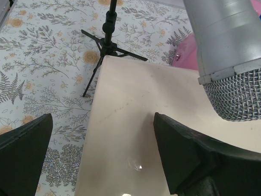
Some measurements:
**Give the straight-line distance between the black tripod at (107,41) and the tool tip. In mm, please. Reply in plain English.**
The straight-line distance between the gripper tips and the black tripod at (107,41) is 267 mm.

